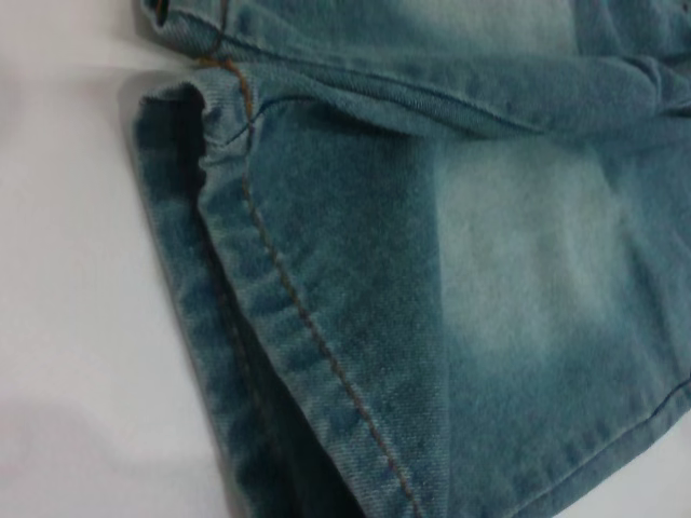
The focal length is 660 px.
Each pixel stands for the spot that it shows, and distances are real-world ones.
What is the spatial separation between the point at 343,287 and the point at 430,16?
0.430 ft

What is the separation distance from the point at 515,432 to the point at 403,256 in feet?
0.275

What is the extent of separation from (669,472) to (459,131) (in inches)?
8.74

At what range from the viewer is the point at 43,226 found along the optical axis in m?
0.155

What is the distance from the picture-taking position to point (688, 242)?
0.384 m

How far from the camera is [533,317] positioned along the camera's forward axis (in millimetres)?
268

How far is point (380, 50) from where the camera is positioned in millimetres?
225

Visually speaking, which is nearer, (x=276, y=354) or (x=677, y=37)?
(x=276, y=354)

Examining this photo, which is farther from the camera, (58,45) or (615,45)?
(615,45)

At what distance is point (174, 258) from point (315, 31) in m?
0.097

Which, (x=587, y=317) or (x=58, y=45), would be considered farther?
(x=587, y=317)

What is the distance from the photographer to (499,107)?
23.6cm

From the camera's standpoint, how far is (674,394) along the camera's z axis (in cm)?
33.8

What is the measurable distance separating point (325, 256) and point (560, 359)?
13.0 centimetres

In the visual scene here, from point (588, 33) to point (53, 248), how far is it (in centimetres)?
31.1

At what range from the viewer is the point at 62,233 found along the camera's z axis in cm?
15.7

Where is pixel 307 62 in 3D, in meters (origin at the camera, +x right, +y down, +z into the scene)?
(-0.009, -0.057, 0.188)

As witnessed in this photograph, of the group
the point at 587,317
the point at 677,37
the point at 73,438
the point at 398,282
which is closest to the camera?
the point at 73,438

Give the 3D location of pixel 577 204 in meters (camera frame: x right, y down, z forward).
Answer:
(0.111, -0.027, 0.309)

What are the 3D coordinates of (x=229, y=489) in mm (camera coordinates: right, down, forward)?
(-28, 60, 173)

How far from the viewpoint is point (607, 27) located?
0.373 m

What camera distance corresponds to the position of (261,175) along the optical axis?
0.189 m

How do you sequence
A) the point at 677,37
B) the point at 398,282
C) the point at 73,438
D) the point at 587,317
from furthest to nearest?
the point at 677,37, the point at 587,317, the point at 398,282, the point at 73,438
